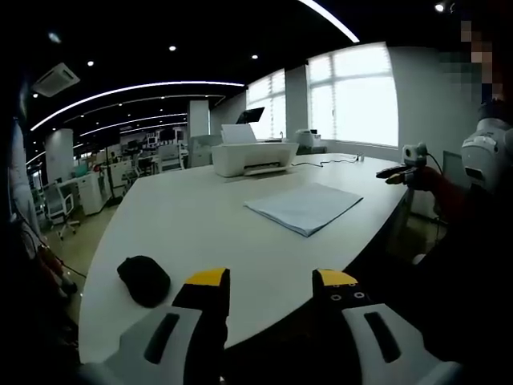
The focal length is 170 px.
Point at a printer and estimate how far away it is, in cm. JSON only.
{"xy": [237, 160], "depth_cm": 74.0}
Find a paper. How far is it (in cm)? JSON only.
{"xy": [236, 134], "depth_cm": 101.0}
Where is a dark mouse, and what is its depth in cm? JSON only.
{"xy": [147, 281], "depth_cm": 14.8}
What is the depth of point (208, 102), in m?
5.336
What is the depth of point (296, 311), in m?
0.150
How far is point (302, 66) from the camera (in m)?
2.740
